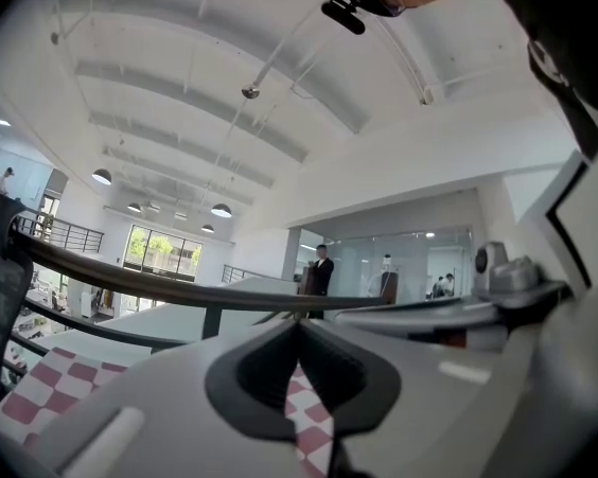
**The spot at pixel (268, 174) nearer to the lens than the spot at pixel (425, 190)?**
No.

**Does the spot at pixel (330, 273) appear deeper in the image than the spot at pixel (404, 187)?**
Yes.

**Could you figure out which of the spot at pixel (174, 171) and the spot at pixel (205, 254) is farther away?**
The more distant is the spot at pixel (205, 254).

